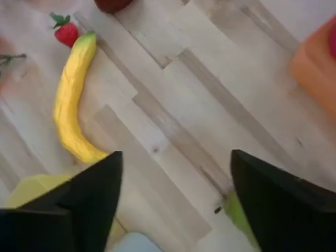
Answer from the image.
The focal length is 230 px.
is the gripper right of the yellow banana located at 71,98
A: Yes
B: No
A

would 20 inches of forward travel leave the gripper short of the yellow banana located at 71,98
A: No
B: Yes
A

